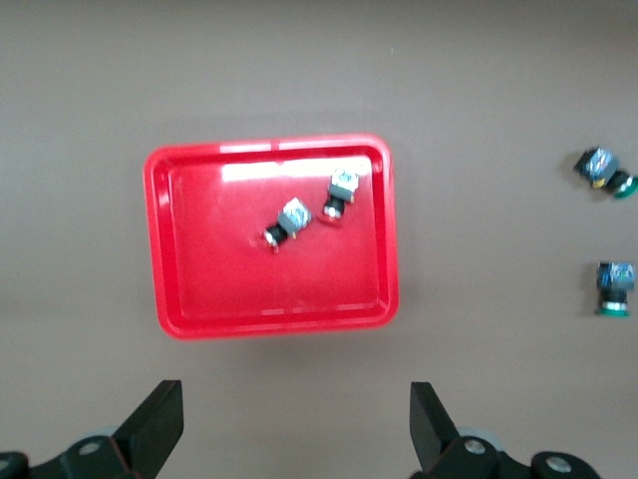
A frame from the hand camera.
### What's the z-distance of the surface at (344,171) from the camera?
roughly 20.4 in

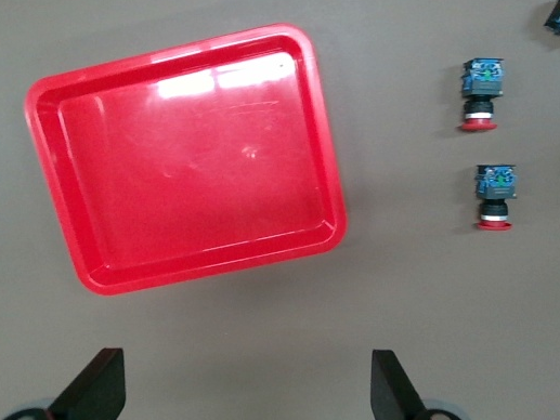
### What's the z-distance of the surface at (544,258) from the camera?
roughly 21.0 in

